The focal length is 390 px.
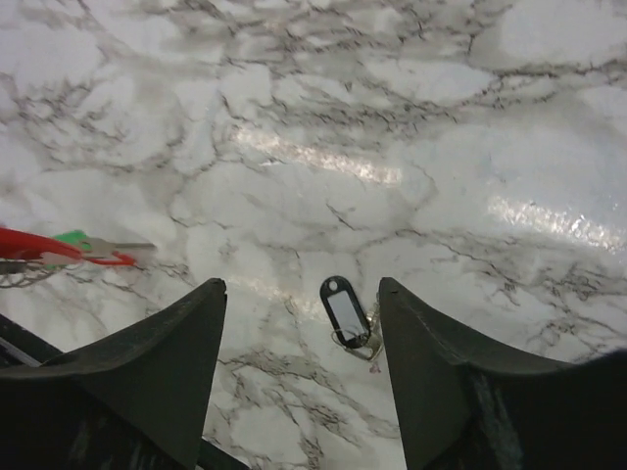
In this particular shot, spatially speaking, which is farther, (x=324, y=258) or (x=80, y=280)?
(x=80, y=280)

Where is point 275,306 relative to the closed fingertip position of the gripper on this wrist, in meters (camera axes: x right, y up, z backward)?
(-0.022, -0.029, -0.119)

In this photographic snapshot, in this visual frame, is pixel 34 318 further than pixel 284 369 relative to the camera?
Yes

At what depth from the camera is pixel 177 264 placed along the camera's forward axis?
293mm

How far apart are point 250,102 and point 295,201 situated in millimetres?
79

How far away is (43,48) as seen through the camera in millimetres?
335

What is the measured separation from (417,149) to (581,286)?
0.12m

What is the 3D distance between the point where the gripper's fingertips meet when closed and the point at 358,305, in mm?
108

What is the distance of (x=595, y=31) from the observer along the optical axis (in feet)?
0.68

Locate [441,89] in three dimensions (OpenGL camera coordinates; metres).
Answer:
(0.076, 0.090, -0.233)

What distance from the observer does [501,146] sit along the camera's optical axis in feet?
0.73

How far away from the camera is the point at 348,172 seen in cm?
25.1

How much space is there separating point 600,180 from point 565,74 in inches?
2.44

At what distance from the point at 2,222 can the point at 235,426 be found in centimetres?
28.8

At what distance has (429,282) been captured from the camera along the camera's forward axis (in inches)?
9.29

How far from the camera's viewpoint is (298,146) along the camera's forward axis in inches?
10.31

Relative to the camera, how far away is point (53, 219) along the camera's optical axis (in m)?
0.33

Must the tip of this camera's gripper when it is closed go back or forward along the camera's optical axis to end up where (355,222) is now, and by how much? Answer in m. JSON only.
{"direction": "forward", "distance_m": 0.101}

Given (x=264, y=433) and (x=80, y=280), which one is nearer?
(x=264, y=433)

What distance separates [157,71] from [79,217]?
0.14 metres

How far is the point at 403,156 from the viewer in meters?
0.24

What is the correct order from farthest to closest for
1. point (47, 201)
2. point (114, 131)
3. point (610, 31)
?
point (47, 201) → point (114, 131) → point (610, 31)

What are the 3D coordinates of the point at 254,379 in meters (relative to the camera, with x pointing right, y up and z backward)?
(-0.044, -0.102, -0.274)

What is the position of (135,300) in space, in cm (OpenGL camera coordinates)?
(-14.4, -5.0, -30.6)

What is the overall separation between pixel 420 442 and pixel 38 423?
0.263 feet

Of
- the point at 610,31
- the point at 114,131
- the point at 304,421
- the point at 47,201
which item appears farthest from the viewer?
the point at 47,201

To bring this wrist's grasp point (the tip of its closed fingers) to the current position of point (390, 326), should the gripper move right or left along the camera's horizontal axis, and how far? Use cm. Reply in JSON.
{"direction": "right", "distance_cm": 3.1}
